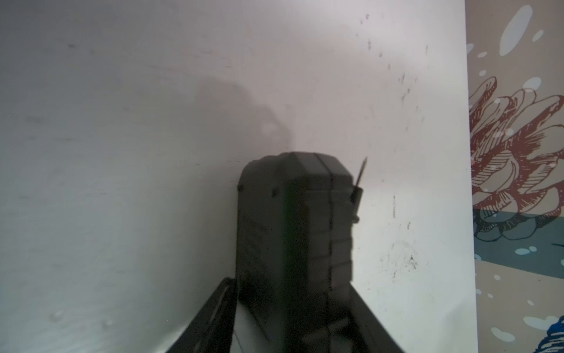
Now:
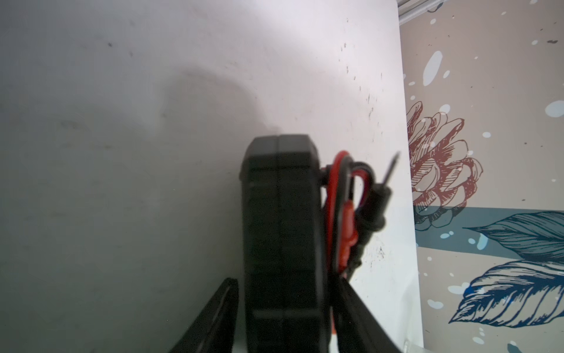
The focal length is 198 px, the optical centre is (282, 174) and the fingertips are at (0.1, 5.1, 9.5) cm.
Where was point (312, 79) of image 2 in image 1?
[314, 63]
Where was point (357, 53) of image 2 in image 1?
[387, 24]
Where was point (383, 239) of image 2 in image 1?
[416, 246]
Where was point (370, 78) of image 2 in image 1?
[407, 53]
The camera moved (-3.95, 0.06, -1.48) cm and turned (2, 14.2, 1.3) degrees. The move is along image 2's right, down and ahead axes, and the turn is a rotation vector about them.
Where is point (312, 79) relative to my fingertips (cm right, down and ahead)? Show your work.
In image 1: (314, 63)
Lens distortion: small
Without the rotation = (314, 63) rotated by (-2, -14.2, -1.3) degrees = (262, 73)
Shift in x = 262 - 312 = -50 px
Pixels from centre = 262 - 282 = -20 px
Depth = (focal length * move right - pixels from centre * move ahead) / shift = (198 * (-3.95) - (-20) * (-1.48)) / (-50) = (-782.1 - 29.6) / (-50) = -811.7 / (-50) = 16.2 cm
Right of the camera: about 2.5 cm
Down from the camera: about -7.2 cm
From the fingertips = (right, down, depth) - fingertips = (2.5, -7.2, 16.2) - (0.1, 5.1, 9.5) = (2.4, -12.3, 6.7) cm
Between the fingers? no
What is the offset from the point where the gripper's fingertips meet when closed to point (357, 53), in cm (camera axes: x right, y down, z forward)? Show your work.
In image 1: (387, 24)
Lens distortion: small
Without the rotation = (387, 24) rotated by (-2, -14.2, -1.3) degrees = (326, 45)
Shift in x = 326 - 357 = -31 px
Pixels from centre = 326 - 282 = 44 px
Depth = (focal length * move right - pixels from centre * move ahead) / shift = (198 * (-3.95) - 44 * (-1.48)) / (-31) = (-782.1 - (-65.12)) / (-31) = -716.98 / (-31) = 23.1 cm
Right of the camera: about 8.7 cm
Down from the camera: about -13.1 cm
From the fingertips = (right, down, depth) - fingertips = (8.7, -13.1, 23.1) - (0.1, 5.1, 9.5) = (8.6, -18.2, 13.6) cm
Between the fingers? no
